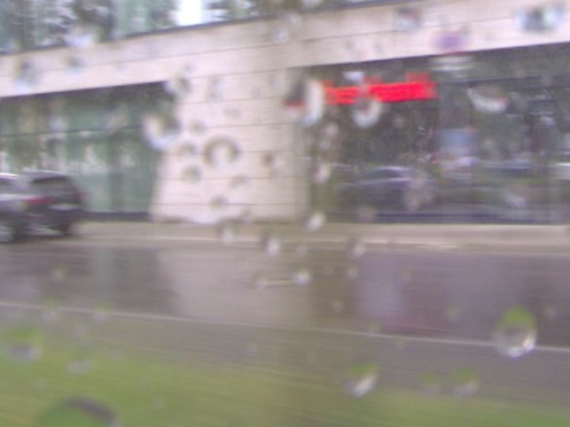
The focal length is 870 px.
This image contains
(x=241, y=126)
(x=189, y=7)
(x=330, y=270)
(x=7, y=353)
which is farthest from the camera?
(x=189, y=7)

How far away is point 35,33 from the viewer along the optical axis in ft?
87.4

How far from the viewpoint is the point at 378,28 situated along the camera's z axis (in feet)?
62.0

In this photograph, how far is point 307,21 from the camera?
385cm

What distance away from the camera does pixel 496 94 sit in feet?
57.0

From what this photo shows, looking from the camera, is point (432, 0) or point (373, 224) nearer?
point (432, 0)

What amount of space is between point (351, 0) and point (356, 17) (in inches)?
23.4

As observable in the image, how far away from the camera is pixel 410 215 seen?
18.9 metres

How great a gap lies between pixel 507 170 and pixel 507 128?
0.87 m

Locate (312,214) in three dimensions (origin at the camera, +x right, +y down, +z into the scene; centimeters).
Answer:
(13, 1, 383)

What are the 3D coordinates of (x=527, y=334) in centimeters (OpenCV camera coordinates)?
(216, 105, 755)

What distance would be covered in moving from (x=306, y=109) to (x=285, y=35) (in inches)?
12.7

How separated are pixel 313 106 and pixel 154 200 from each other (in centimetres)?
2091

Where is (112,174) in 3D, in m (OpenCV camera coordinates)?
(-4.63, -1.06, 25.47)

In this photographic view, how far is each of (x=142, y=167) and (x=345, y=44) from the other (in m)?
7.63

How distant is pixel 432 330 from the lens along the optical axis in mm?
8181

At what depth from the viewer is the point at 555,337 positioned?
7.40 m

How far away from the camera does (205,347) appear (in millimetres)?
7785

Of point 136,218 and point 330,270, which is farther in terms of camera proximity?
point 136,218

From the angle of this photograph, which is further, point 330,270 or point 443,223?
point 443,223

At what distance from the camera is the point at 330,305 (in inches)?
152

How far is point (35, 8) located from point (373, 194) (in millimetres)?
11911

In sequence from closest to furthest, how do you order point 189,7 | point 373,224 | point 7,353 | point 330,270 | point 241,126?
point 330,270 < point 7,353 < point 373,224 < point 241,126 < point 189,7
